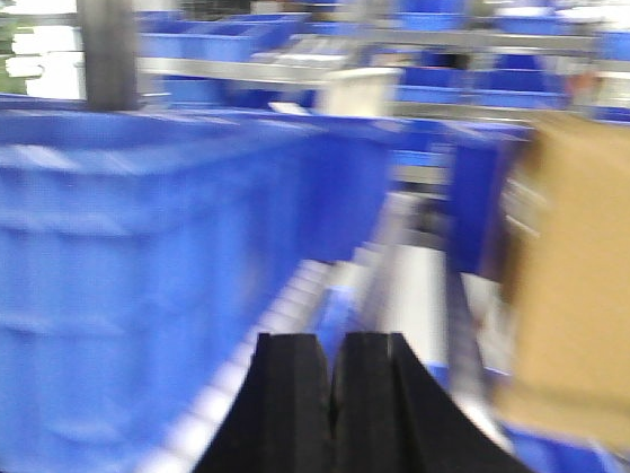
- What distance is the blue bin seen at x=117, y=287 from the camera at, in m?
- That's 0.262 metres.
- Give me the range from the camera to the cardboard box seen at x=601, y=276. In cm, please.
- The camera is 31.1 centimetres from the cardboard box seen at x=601, y=276.
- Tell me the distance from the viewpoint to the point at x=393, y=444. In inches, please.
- Maybe 3.4 inches.
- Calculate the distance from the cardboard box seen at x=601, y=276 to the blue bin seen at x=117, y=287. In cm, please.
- ~25.4 centimetres
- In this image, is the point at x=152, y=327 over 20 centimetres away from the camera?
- Yes.
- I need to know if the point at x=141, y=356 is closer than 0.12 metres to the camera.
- No.
